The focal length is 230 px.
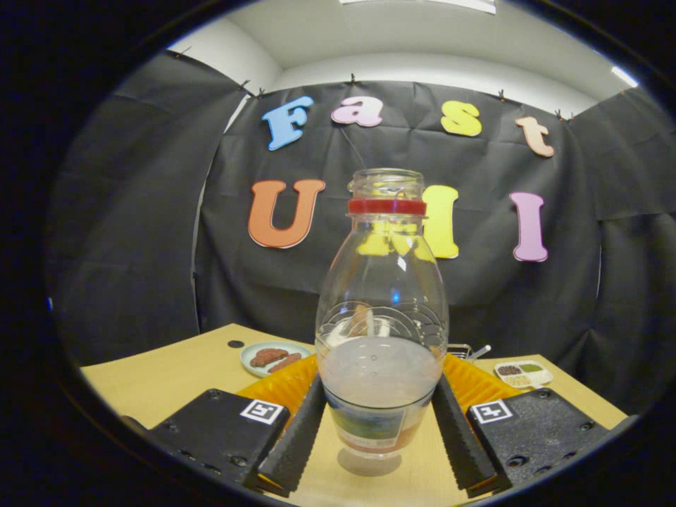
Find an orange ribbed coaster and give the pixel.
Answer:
[277,385]

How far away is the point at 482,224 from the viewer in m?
0.645

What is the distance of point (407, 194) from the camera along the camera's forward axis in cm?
8.4

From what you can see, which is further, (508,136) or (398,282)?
(508,136)

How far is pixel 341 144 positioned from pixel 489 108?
745mm

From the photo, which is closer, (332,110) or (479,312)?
(479,312)

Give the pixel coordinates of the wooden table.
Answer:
[162, 387]

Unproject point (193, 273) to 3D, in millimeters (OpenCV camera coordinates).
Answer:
(-654, 92, 887)

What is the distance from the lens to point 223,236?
0.871 metres

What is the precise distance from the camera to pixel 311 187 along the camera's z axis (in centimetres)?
82.1

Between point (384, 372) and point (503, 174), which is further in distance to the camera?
point (503, 174)

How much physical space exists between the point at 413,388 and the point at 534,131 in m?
1.246

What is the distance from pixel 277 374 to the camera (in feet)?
0.345

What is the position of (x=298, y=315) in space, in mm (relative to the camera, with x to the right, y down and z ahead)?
(-143, 241, 761)

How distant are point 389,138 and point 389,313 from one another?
90.1 centimetres

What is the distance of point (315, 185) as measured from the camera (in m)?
0.819

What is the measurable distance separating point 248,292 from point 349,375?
82.3cm

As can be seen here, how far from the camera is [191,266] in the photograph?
0.877m

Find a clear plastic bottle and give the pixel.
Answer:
[381, 310]

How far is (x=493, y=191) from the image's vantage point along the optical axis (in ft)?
2.140
